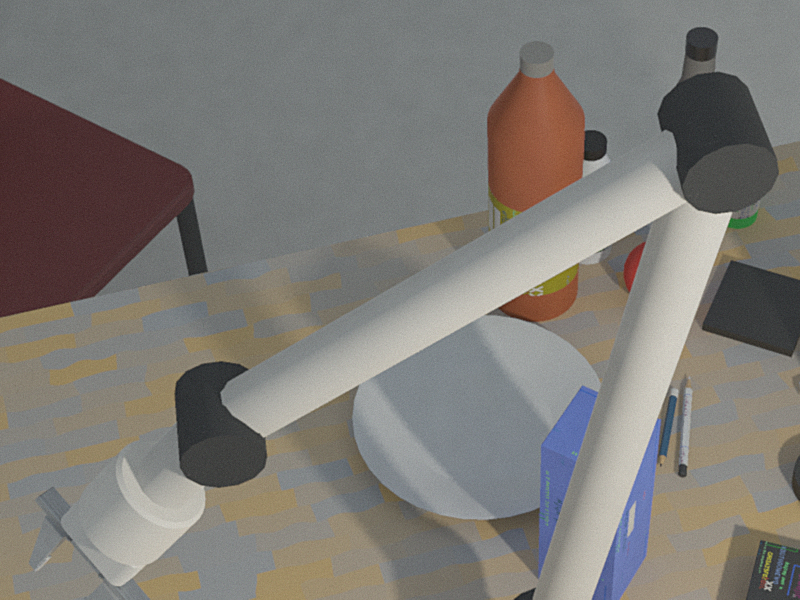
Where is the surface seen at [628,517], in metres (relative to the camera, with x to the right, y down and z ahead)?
(0.186, 0.177, 1.429)

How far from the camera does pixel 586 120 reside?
3.049 meters

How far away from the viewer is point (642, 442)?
1.182 metres

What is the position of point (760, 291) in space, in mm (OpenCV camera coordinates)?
(354, -8, 1727)

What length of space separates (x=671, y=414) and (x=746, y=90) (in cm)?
67.5

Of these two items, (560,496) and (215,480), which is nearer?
(215,480)

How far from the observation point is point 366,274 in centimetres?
178.0

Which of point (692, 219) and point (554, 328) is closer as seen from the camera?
point (692, 219)

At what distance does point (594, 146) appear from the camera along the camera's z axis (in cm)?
167.3

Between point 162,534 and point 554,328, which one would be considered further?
point 554,328

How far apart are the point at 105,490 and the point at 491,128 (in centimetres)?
57.3

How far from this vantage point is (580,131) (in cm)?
156.6

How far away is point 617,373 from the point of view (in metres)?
1.136

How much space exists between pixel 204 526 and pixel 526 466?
298 millimetres

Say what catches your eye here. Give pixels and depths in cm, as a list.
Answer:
- bottle (534, 164): 156.3 cm
- pencil (685, 430): 162.6 cm

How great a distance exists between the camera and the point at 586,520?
1.245 meters

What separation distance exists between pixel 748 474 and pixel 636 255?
244mm

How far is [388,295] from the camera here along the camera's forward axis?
3.489 ft
